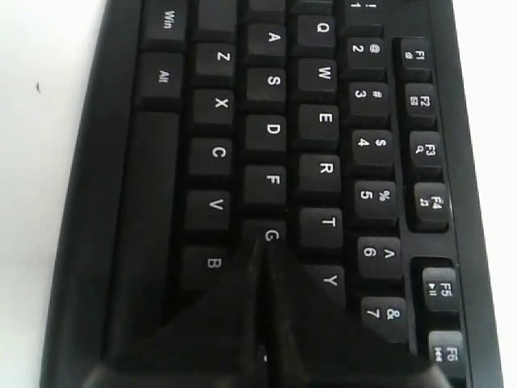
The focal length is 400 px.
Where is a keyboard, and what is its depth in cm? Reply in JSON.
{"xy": [302, 123], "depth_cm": 14.3}
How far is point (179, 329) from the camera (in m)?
0.07
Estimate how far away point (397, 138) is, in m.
0.14
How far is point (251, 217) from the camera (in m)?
0.13
